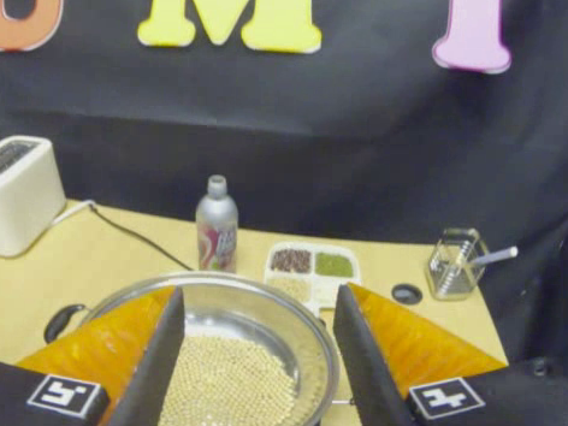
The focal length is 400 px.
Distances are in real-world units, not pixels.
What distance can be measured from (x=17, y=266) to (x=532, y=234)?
114.0 centimetres

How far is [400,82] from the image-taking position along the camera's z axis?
0.678 m

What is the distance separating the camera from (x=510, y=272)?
3.074 ft

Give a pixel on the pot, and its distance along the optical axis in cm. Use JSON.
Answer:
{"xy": [237, 376], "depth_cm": 41.5}

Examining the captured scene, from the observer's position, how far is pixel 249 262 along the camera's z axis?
2.261 feet

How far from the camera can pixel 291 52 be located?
26.01 inches

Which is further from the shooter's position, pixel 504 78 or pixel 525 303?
pixel 525 303

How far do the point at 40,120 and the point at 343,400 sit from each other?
84.7cm

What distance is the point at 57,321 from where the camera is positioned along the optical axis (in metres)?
0.466

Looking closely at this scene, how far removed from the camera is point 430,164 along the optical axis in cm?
76.8

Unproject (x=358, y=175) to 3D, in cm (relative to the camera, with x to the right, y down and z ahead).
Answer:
(15.4, -8.6, 79.3)

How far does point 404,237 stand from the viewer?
0.880 metres

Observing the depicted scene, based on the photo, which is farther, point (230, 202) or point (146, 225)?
point (146, 225)

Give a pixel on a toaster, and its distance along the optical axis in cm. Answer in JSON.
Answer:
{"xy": [7, 193], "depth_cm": 52.1}

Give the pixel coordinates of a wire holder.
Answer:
(454, 262)

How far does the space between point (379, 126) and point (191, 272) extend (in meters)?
0.483

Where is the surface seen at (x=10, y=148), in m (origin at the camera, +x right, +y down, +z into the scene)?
(-0.526, -0.117, 0.605)

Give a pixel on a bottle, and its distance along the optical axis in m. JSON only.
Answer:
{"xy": [216, 223], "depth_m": 0.568}

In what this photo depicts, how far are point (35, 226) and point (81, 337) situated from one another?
0.660 m

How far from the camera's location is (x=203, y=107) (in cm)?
72.1

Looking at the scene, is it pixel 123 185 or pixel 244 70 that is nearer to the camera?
pixel 244 70
